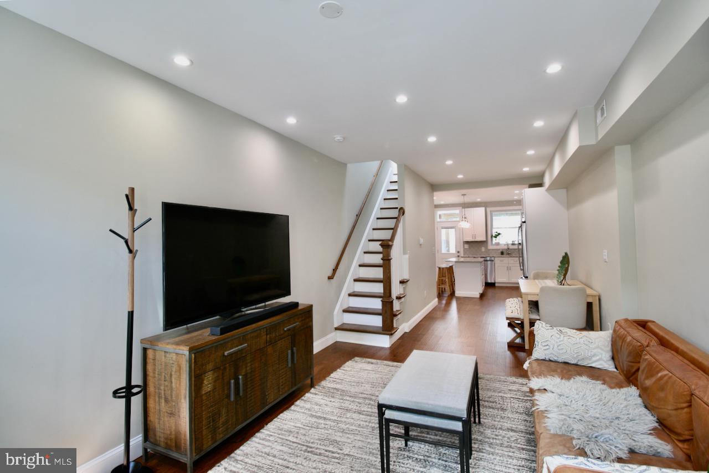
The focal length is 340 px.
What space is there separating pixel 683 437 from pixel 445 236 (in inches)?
410

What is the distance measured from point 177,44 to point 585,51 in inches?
102

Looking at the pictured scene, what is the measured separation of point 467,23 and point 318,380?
10.7 ft

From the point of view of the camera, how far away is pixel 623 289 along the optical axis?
3.06 meters

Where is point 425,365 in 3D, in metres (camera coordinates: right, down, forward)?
(0.49, 0.90, 2.39)

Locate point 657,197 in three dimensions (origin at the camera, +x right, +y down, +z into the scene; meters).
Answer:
(2.27, -0.29, 2.55)

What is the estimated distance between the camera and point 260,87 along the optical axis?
8.77ft

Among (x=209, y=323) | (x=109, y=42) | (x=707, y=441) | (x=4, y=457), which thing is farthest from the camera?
(x=209, y=323)

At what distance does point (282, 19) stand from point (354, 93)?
3.45ft

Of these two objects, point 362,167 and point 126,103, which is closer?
point 126,103

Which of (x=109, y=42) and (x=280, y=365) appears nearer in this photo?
(x=109, y=42)

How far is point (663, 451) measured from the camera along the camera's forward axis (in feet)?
4.89

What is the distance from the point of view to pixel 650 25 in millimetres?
1896

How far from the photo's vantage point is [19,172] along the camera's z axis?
1783mm

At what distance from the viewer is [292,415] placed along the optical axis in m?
2.76

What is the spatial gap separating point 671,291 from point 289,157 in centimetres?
364

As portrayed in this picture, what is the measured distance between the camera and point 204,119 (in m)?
2.88

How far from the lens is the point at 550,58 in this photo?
7.61ft

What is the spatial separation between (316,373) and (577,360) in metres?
2.45

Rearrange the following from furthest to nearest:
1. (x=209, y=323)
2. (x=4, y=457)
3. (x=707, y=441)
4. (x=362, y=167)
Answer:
(x=362, y=167) → (x=209, y=323) → (x=4, y=457) → (x=707, y=441)

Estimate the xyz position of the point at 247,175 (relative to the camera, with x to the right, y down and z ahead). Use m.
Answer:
(-1.04, -0.59, 3.32)

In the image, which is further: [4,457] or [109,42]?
[109,42]

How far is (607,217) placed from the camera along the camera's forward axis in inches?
134
